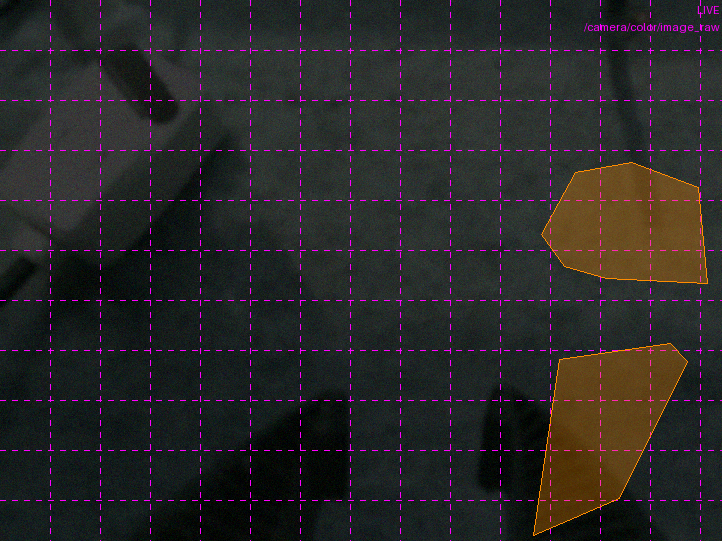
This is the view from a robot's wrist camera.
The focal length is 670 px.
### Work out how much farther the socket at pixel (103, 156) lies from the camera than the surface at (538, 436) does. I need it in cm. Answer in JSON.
{"estimate_cm": 4.4}

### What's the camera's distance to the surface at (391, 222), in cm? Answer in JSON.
{"estimate_cm": 16.5}

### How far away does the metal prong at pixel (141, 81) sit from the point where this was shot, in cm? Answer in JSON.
{"estimate_cm": 12.8}

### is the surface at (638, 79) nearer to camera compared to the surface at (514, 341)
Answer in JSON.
{"estimate": false}

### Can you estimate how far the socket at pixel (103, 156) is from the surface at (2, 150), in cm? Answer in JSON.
{"estimate_cm": 4.3}

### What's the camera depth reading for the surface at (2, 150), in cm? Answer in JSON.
{"estimate_cm": 17.9}

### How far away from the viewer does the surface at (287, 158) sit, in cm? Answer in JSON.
{"estimate_cm": 17.3}

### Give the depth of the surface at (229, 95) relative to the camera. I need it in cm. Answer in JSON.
{"estimate_cm": 18.1}

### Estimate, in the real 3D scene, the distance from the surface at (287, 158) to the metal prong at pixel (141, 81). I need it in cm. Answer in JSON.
{"estimate_cm": 5.0}

